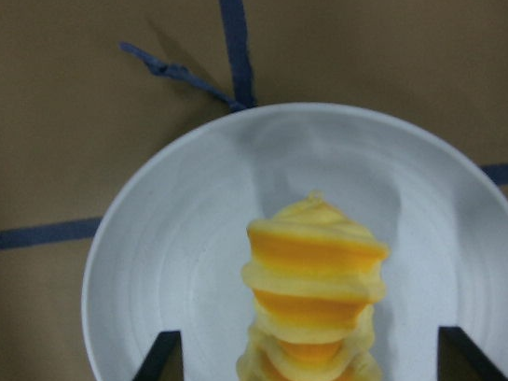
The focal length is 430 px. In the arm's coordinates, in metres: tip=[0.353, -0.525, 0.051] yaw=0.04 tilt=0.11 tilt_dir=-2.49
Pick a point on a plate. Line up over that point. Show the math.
Plate: at (171, 250)
Going straight down, the gripper lands at: (306, 337)
Offset right in the image ≈ -0.066 m
Offset up in the image ≈ 0.019 m
Image right, in the arm's axes = (cos(yaw), sin(yaw)) = (cos(0.04), sin(0.04)) = (0.999, 0.040)
Image up, in the arm's axes = (-sin(yaw), cos(yaw)) = (-0.040, 0.999)
Move = offset right · image right + offset up · image up = -0.066 · (0.999, 0.040) + 0.019 · (-0.040, 0.999) = (-0.067, 0.016) m
Goal = tip + move = (0.353, -0.525) + (-0.067, 0.016) = (0.286, -0.509) m
Length of the move = √((-0.067)² + 0.016²) = 0.069 m
Lined up already (within 0.02 m)? 0.069 ≥ 0.02, so no
